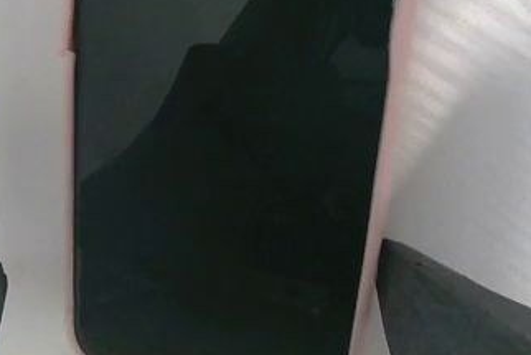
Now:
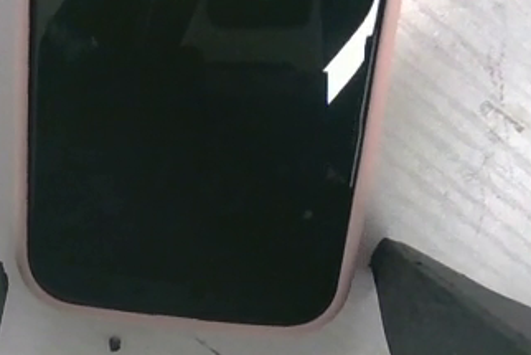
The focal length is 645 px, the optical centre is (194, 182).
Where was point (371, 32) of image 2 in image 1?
moved
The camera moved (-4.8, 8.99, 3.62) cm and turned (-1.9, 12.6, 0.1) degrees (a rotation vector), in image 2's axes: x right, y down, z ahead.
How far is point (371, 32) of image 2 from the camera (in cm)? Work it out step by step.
Match in image 1: it moved, so can't triangulate
Estimated depth: about 12.9 cm
